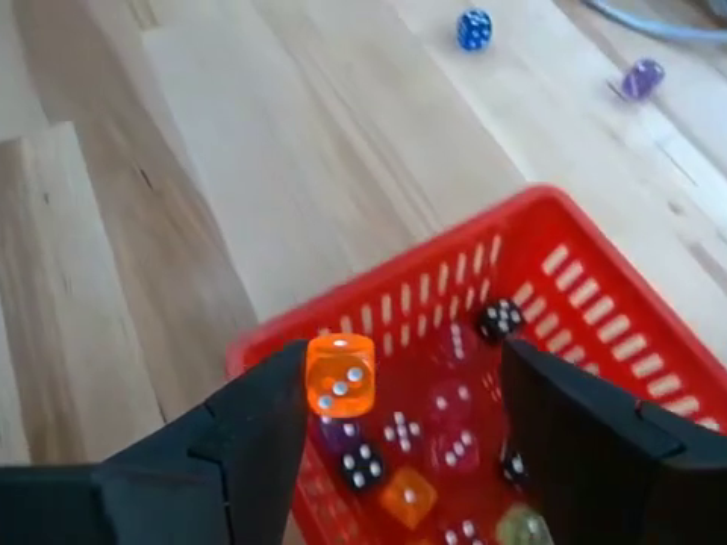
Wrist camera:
range to the red basket at <599, 309> from gripper tips (inches) ... 3
